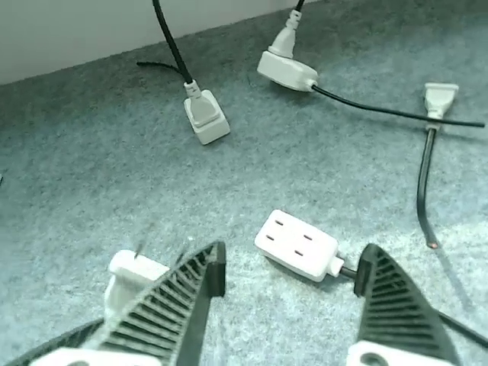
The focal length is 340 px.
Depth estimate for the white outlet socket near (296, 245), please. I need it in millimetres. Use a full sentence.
The camera is separated from the white outlet socket near (296, 245) by 217 mm.
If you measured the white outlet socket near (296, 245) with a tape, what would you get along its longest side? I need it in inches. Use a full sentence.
The true length of the white outlet socket near (296, 245), not its pixel size, is 2.2 in.
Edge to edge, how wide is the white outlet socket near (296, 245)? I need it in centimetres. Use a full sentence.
The estimated width of the white outlet socket near (296, 245) is 3.1 cm.
